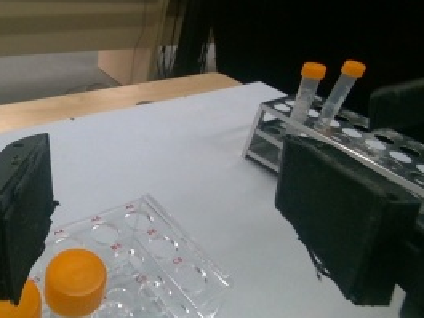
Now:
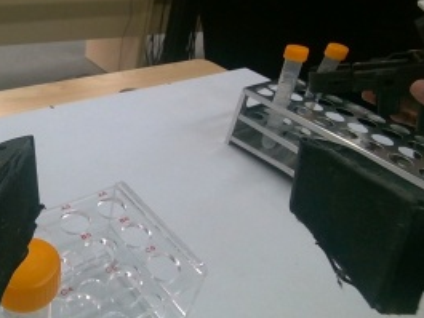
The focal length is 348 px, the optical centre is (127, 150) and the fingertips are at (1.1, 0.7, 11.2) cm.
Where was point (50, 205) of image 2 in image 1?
[81, 216]
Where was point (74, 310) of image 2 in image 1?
[103, 317]
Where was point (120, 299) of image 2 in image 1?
[149, 308]
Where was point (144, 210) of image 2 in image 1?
[170, 222]
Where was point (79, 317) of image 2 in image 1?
out of view
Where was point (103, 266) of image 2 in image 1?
[132, 275]
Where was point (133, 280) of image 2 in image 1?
[162, 290]
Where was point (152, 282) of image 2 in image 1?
[180, 292]
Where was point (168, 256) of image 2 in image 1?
[195, 267]
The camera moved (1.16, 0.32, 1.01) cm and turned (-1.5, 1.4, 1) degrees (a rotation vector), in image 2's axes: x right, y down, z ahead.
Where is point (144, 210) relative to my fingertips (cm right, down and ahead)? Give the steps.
Match in image 1: (170, 222)
Lens distortion: small
With the camera's turn undone = (170, 222) rotated by (1.5, -1.4, -1) degrees = (162, 212)
Shift in x = 162 - 144 = 18 px
Pixels from centre = 162 - 127 = 35 px
Depth = (focal length · move right - pixels from centre · move ahead) / shift = (348 · 1.16 - 35 · 1.01) / 18 = (403.68 - 35.35) / 18 = 368.33 / 18 = 20.5 cm
Right of the camera = (x - centre x) · depth / focal length = (144 - 127) · 20.5 / 348 = 1.0 cm
Down from the camera = (y - centre y) · depth / focal length = (210 - 150) · 20.5 / 348 = 3.5 cm
From the fingertips = (right, down, depth) - fingertips = (1.0, 3.5, 20.5) - (1.1, 0.7, 11.2) = (-0.1, 2.8, 9.3) cm
Would the fingertips close on that exact spot? no
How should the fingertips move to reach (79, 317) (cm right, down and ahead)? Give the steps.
Match in image 1: out of view, so can't triangulate
Depth by eye ≈ 14.9 cm
Right of the camera = (x - centre x) · depth / focal length = (79 - 127) · 14.9 / 348 = -2.1 cm
Down from the camera = (y - centre y) · depth / focal length = (317 - 150) · 14.9 / 348 = 7.2 cm
From the fingertips = (right, down, depth) - fingertips = (-2.1, 7.2, 14.9) - (1.1, 0.7, 11.2) = (-3.2, 6.5, 3.7) cm
Would the fingertips close on that exact spot? no
